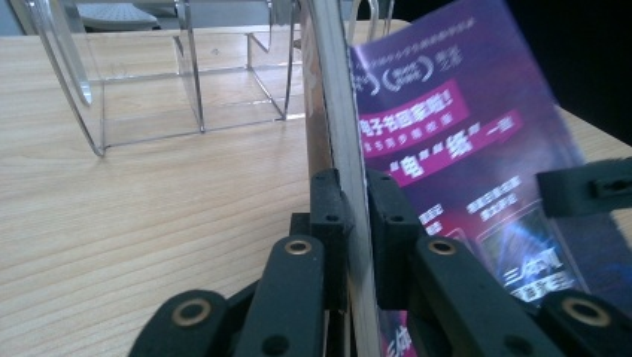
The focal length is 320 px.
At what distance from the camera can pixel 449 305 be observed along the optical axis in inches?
2.18

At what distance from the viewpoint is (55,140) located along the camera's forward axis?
261mm

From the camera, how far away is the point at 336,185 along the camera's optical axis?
9.3cm

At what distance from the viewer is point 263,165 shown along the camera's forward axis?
271 mm

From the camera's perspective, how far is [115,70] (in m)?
0.351

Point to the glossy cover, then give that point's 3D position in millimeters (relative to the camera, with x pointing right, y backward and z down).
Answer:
(464, 149), at (79, -173, -16)

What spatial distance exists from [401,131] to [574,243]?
102 millimetres

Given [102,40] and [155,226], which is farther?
[102,40]

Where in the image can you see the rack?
[185,82]

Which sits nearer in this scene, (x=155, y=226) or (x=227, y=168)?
(x=155, y=226)

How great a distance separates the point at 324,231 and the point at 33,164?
0.884ft

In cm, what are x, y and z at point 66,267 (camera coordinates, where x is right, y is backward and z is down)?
(-14.7, -18.8, 5.2)

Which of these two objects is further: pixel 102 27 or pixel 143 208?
pixel 102 27

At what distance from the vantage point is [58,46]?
0.652ft

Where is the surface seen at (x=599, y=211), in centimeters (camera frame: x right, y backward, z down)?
(13.7, -15.4, 1.6)

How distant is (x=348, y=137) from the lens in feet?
0.281

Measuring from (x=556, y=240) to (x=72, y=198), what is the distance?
0.296m

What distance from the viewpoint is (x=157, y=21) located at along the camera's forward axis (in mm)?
1770

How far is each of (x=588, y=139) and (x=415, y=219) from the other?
0.424 m
